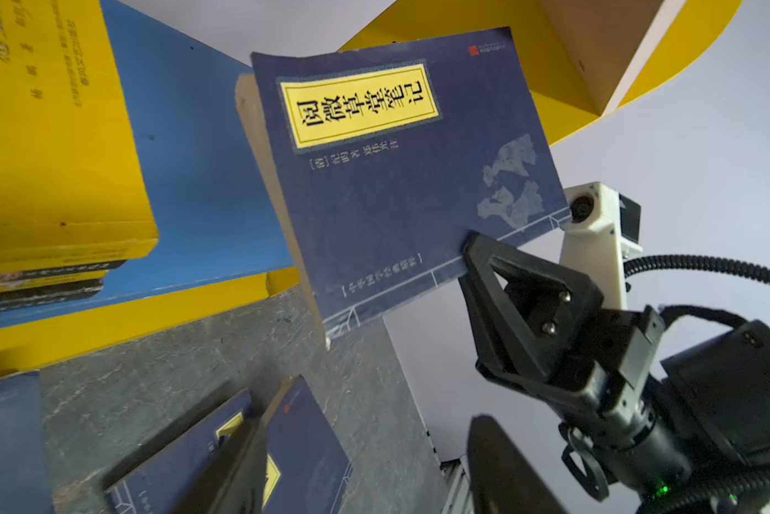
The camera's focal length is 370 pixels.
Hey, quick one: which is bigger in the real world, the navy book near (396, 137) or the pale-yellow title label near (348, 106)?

navy book

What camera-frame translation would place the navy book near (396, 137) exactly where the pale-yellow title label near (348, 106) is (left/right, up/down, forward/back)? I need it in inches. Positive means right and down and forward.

(-1, +0, +0)

